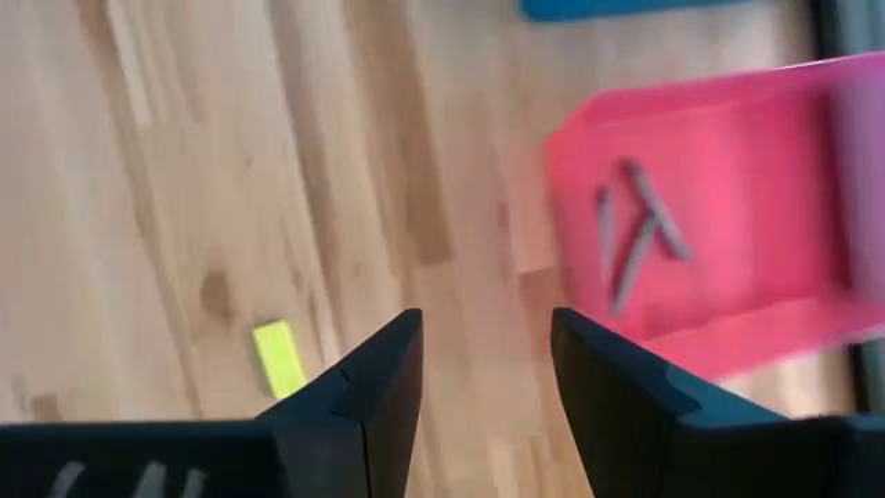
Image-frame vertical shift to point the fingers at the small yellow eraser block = down
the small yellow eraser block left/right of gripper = left
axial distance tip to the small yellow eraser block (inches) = 5.8
